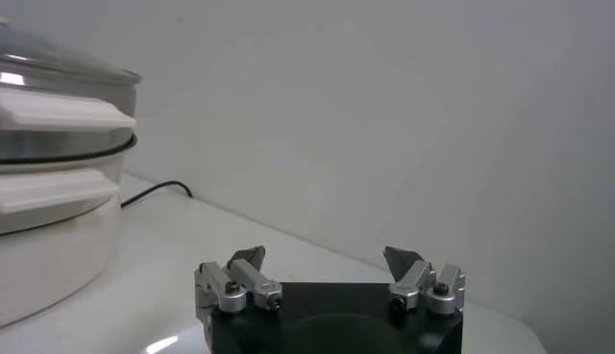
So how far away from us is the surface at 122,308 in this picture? 31.8 cm.
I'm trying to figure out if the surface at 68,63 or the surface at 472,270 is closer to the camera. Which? The surface at 68,63.
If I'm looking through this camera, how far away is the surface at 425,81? 46.2 cm.
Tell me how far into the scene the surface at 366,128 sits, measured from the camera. 50.0 cm.
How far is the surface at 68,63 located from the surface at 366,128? 37.9 cm.
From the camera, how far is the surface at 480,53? 43.4 cm.
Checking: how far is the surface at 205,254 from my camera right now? 44.9 cm.
